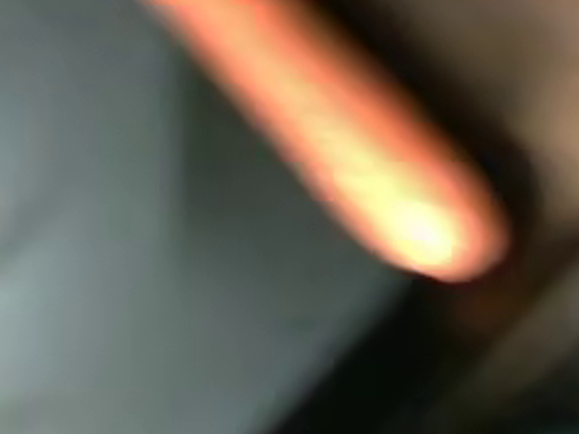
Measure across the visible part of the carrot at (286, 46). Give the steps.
Real size ≈ 2.8 cm
Endpoints: (233, 98), (320, 14)
Size in the image = √((320 − 233)² + (98 − 14)²) = 121 px
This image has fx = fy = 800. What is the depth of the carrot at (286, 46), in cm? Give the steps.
Depth = focal length × real size ÷ size in the image = 800 × 2.8 ÷ 121 = 18.5 cm
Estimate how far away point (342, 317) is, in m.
0.220
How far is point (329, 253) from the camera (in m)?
0.217
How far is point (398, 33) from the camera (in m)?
0.210
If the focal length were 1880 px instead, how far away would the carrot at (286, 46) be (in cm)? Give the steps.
Depth = focal length × real size ÷ size in the image = 1880 × 2.8 ÷ 121 = 43.5 cm
